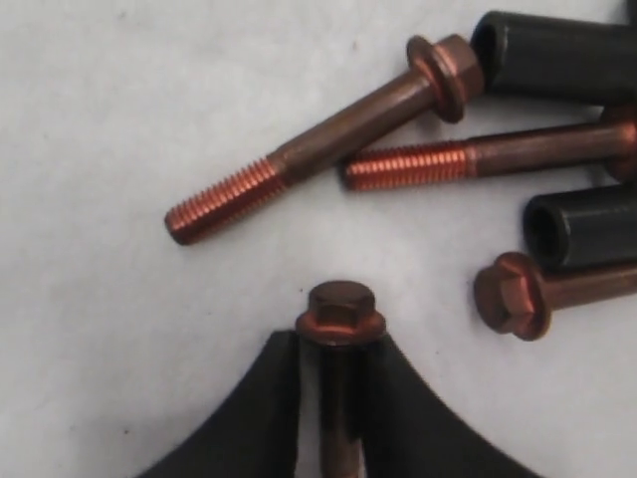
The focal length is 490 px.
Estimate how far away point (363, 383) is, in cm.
10.7
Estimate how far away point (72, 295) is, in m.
0.10
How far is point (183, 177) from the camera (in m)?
0.10
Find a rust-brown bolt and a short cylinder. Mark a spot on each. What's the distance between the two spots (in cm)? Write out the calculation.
Rust-brown bolt: pixel (519, 296), depth ≈ 10.8 cm
Short cylinder: pixel (575, 229), depth ≈ 10.6 cm
Gap across the image ≈ 1.8 cm
Depth gap = 10.8 - 10.6 = 0.2 cm
Straight-line distance = √(gap across the image² + depth gap²) = √(1.8² + 0.2²) = 1.8 cm
